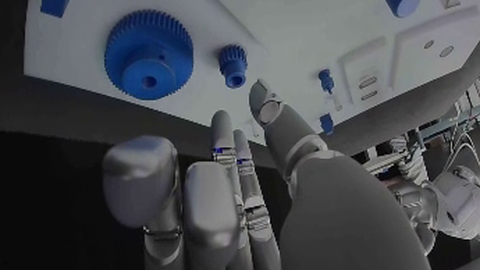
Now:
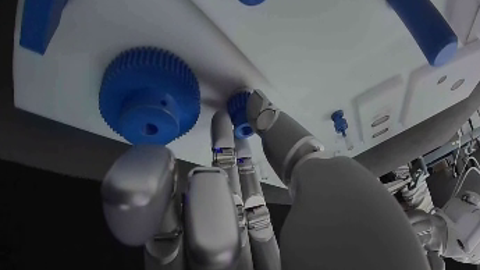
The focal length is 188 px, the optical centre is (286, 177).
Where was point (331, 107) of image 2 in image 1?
[318, 66]
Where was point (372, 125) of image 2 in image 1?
[360, 87]
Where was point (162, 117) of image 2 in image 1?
[160, 70]
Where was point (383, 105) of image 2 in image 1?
[369, 66]
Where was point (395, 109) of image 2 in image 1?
[383, 72]
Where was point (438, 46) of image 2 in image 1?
out of view
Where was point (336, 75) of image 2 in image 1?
[319, 34]
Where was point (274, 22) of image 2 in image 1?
out of view
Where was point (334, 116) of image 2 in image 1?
[321, 74]
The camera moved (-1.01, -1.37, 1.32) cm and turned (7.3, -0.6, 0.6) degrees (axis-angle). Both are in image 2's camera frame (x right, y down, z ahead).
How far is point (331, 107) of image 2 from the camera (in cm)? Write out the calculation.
Match in image 1: (318, 66)
Lens distortion: too large to triangulate
Depth by eye ≈ 17.0 cm
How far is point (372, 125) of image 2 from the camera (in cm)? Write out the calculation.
Match in image 1: (360, 87)
Lens distortion: too large to triangulate
Depth by eye ≈ 21.3 cm
